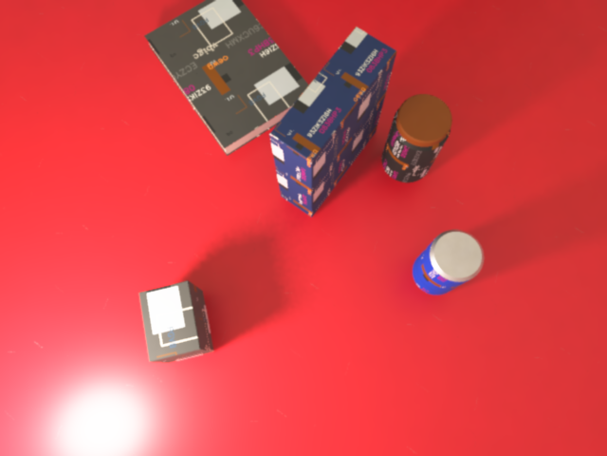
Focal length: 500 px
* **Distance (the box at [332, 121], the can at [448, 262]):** 22.2 cm.
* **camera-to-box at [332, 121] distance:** 56.5 cm.
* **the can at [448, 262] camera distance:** 61.0 cm.
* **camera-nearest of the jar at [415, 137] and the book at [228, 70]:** The jar.
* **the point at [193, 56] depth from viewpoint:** 80.4 cm.
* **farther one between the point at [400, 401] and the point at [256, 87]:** The point at [256, 87].
